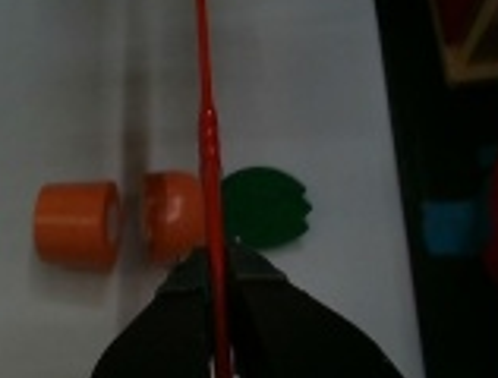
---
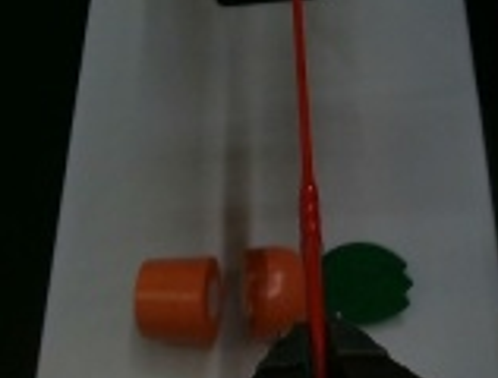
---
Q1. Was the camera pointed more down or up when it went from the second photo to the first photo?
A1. Down.

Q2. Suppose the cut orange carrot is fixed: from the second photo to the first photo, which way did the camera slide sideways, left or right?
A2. Right.

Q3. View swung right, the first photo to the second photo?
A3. No.

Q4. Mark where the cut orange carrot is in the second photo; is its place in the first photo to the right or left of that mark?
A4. Left.

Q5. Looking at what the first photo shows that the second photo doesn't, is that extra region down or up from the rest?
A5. Down.

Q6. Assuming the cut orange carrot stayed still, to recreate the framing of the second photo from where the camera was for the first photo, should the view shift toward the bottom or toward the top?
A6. Toward the top.

